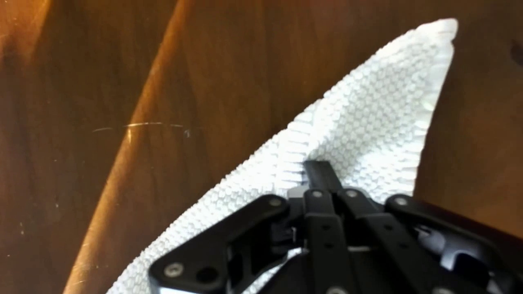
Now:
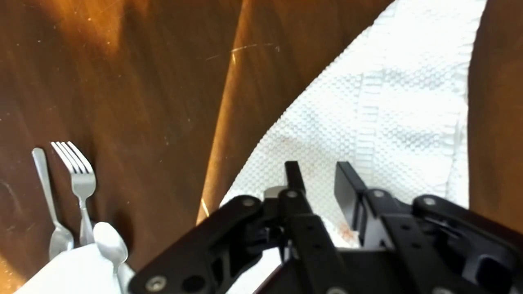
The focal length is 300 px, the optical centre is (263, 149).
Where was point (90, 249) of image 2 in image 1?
out of view
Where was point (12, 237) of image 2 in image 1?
out of view
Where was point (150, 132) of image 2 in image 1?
[2, 213]
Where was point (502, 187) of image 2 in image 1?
out of view
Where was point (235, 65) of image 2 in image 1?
[129, 144]
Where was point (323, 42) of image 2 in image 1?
[246, 135]
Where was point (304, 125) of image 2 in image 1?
hidden
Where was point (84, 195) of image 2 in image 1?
out of view
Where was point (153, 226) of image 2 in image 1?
out of view
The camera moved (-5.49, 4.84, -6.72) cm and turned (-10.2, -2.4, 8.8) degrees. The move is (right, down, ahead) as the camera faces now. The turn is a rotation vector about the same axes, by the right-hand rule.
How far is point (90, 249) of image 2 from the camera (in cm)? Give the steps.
In image 1: out of view, so can't triangulate
Depth ≈ 31.5 cm
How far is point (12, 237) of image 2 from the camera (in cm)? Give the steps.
In image 1: out of view, so can't triangulate
Depth ≈ 34.4 cm
